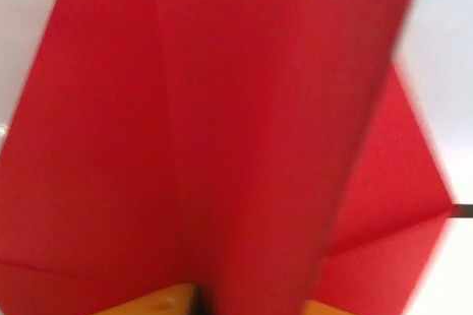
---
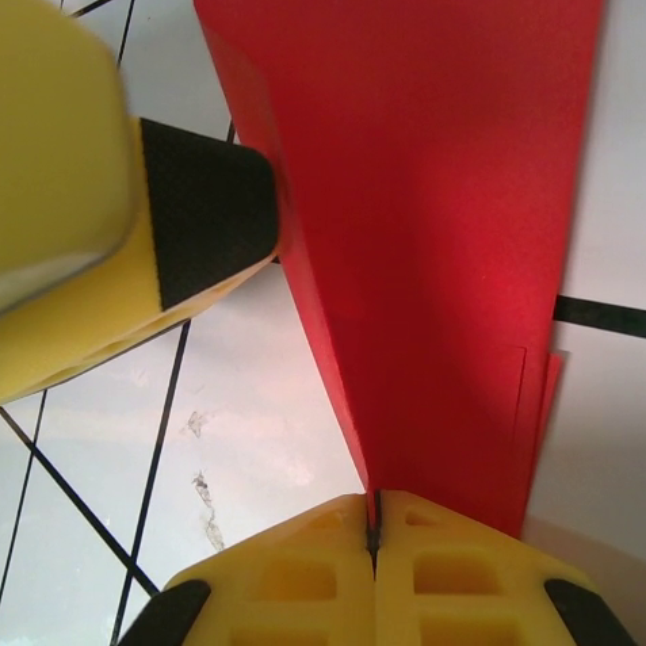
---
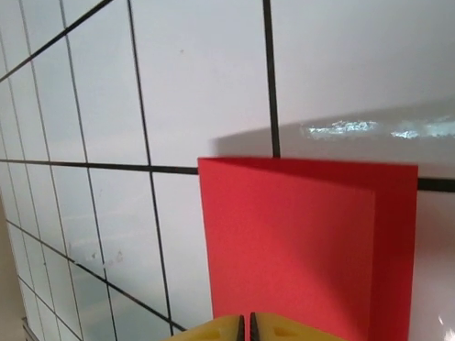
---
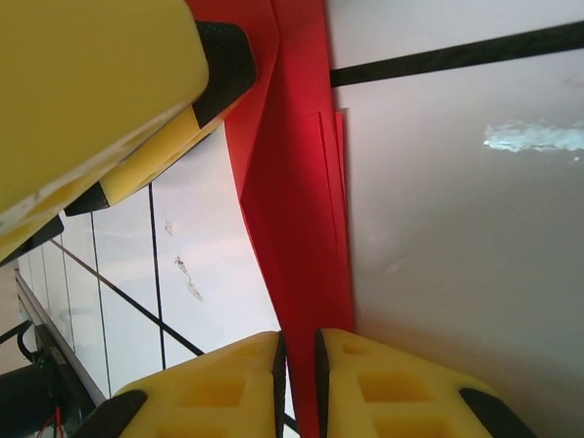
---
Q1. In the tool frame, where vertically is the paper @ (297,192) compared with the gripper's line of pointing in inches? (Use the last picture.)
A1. up by 1.2 in

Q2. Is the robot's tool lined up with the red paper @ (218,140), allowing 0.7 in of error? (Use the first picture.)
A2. no

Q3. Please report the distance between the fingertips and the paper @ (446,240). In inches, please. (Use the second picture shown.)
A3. 2.0 in

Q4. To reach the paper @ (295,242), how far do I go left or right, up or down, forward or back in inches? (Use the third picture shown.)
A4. right by 0.6 in, up by 0.3 in, forward by 1.3 in

